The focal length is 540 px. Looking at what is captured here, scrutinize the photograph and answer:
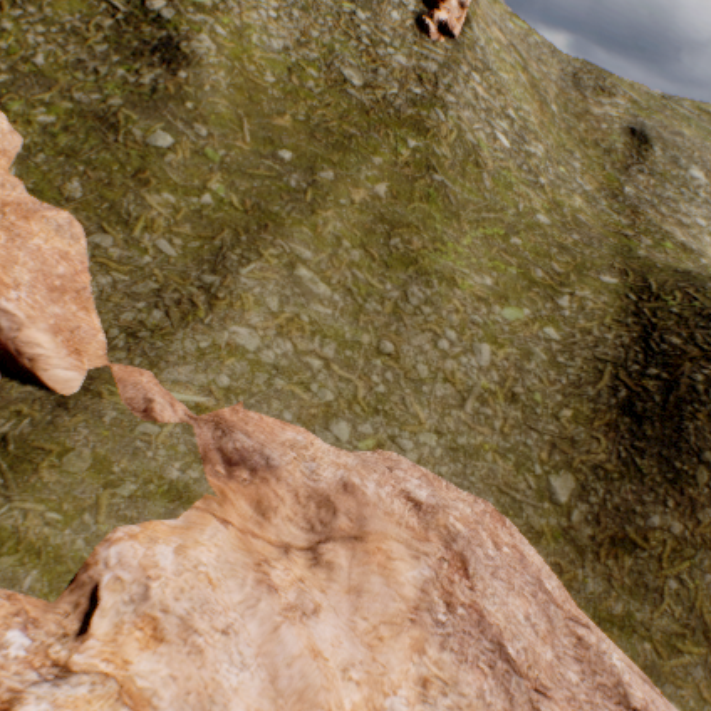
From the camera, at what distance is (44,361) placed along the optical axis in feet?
67.2

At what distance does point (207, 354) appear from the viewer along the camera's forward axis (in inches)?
882

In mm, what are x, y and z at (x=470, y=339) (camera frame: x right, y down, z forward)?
(5971, -789, 27105)

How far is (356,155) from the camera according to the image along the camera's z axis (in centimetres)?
3377

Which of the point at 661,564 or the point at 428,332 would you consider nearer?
the point at 661,564

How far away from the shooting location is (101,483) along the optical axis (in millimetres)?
18292

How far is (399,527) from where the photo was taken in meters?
19.2

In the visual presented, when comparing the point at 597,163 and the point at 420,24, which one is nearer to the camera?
the point at 420,24

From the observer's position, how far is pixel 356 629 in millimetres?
16369

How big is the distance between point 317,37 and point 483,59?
14614 millimetres

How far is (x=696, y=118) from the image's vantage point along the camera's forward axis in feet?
232

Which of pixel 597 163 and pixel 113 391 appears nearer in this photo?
pixel 113 391

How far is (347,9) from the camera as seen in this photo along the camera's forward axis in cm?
4320

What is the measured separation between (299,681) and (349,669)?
1.49 meters

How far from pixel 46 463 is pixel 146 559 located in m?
4.73

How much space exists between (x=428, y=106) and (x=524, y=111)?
12229 millimetres

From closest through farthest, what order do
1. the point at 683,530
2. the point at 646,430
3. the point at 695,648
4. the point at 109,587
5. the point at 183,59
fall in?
the point at 109,587 < the point at 695,648 < the point at 683,530 < the point at 646,430 < the point at 183,59

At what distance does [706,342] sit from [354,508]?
2091 centimetres

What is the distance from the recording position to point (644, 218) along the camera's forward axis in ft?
136

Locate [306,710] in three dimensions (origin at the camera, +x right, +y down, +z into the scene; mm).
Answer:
(-1302, 9647, 14278)

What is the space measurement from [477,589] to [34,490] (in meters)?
14.8

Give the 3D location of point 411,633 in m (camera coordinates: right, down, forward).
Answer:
(1.82, 8.83, 16.51)

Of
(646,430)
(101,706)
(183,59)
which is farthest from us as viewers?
(183,59)
